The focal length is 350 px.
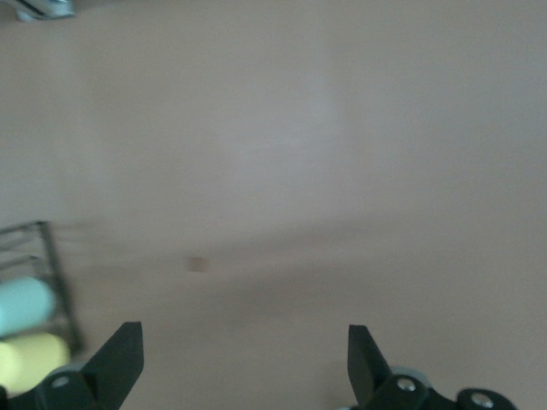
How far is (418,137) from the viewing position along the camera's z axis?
52.7cm

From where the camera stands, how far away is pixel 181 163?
54.3cm

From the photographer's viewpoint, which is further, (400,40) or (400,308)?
(400,308)

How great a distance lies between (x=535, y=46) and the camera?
20.04 inches

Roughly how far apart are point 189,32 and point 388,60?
302 millimetres

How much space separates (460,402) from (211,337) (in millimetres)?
518

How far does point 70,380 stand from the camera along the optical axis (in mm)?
105

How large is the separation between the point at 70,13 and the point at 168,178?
0.952ft

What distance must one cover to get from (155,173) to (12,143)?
238 millimetres

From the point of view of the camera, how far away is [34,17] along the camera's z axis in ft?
1.738

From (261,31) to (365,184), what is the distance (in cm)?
28.0

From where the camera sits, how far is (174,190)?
0.547 meters

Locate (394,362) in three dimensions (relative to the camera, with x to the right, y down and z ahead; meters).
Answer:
(0.193, 0.252, 0.555)

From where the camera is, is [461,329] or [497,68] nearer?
[497,68]

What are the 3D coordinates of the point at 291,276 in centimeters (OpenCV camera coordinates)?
(2.8, 11.3, 55.2)

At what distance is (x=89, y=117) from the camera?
0.542m

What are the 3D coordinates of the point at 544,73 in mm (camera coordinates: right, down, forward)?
(398, -193, 511)

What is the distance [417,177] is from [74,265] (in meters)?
0.561

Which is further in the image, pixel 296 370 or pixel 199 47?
pixel 296 370

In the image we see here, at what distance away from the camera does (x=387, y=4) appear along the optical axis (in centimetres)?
51.2

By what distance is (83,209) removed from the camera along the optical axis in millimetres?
555
